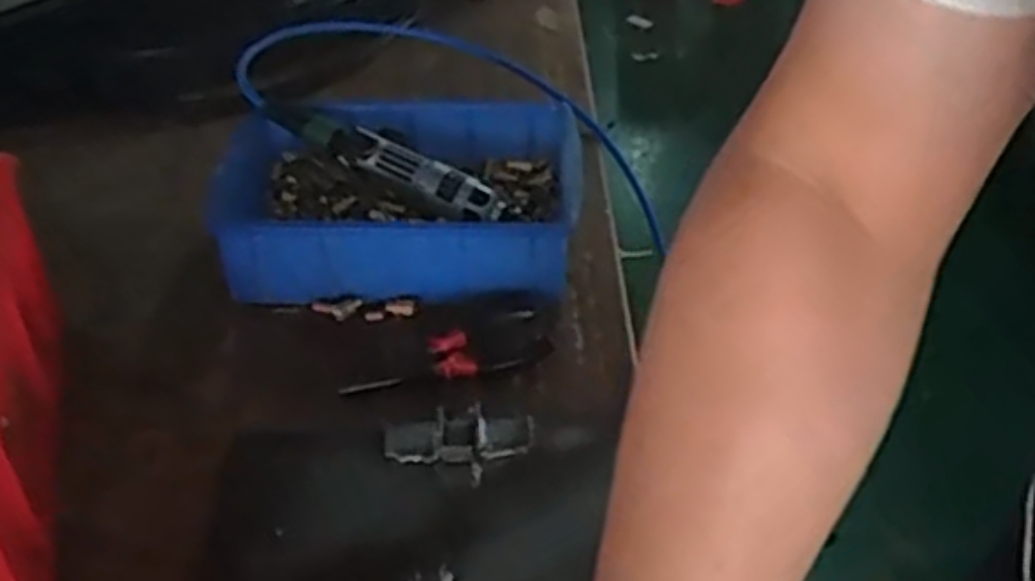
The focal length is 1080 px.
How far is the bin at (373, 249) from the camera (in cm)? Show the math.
Edge pixels: (209, 207), (582, 195)
True size ~ 31.9 cm
Size in pixels = sqrt((582 - 209)**2 + (207 - 195)**2) = 373 px
Depth = focal length * true size / size in pixels = 1080 * 31.9 / 373 = 92.4 cm
